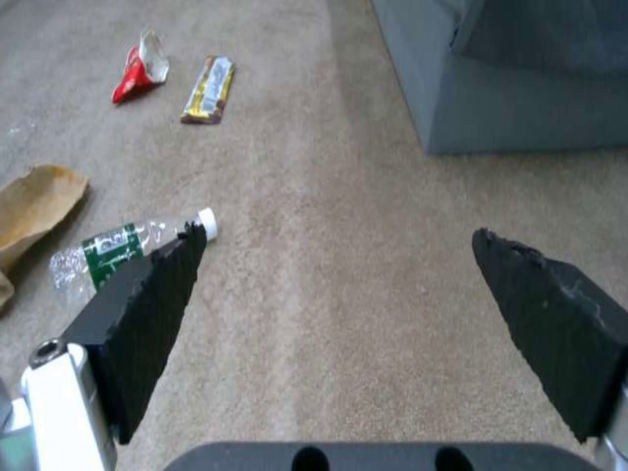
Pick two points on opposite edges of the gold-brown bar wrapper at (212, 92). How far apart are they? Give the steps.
Actual span ≈ 7.0 cm
Edges: (194, 85), (226, 98)
Apparent span = √((226 − 194)² + (98 − 85)²) = 35 px
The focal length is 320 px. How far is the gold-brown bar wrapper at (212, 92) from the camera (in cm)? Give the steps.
Depth = focal length × actual span ÷ apparent span = 320 × 7.0 ÷ 35 = 64.0 cm
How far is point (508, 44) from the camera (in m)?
0.360
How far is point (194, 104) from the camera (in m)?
0.608
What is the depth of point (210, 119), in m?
0.593
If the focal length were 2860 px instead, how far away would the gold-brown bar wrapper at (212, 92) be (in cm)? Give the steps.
Depth = focal length × actual span ÷ apparent span = 2860 × 7.0 ÷ 35 = 572.0 cm
